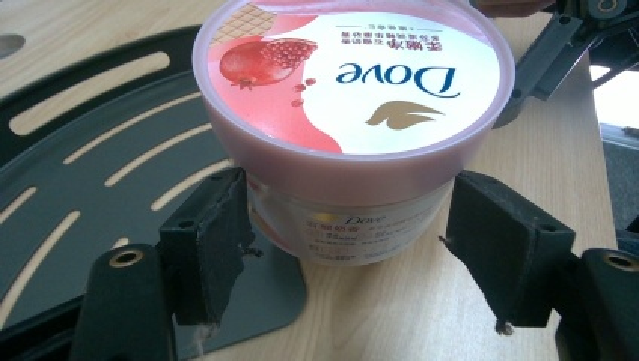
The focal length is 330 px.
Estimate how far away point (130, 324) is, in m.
0.051
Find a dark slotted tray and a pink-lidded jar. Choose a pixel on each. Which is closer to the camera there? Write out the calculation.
Dark slotted tray: at (71, 214), depth ≈ 19.6 cm
Pink-lidded jar: at (356, 87), depth ≈ 8.1 cm
Depths: 8.1 < 19.6
Closer to the camera: pink-lidded jar
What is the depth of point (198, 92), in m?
0.262
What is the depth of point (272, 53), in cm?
8.8
